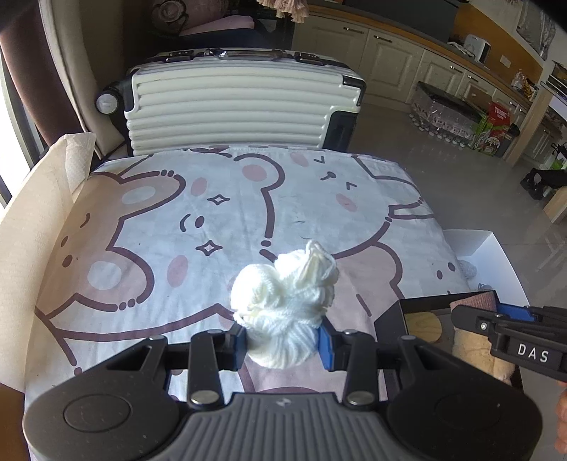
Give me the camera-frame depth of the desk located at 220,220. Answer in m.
0.401m

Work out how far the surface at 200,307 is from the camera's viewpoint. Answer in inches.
12.5in

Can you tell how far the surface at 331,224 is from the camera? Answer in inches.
16.7in

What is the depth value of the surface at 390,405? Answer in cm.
5.5cm

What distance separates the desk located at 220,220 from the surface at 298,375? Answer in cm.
25.4cm

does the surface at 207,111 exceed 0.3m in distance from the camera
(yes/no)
yes

